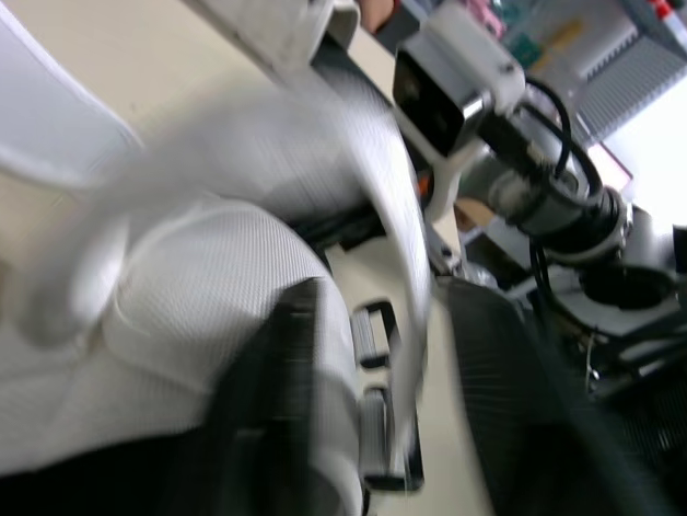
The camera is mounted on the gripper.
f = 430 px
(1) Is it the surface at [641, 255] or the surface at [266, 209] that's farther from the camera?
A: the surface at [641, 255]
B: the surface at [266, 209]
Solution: A
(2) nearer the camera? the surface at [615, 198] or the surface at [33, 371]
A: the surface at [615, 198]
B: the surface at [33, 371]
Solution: B
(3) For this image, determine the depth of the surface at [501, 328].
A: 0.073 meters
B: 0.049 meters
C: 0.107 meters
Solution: A
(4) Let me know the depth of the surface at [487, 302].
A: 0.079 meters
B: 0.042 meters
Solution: A
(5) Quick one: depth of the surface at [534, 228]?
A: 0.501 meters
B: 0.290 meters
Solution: B
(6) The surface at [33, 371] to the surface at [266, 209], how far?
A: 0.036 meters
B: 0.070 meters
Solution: B
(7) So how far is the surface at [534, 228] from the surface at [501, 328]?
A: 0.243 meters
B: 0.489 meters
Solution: A
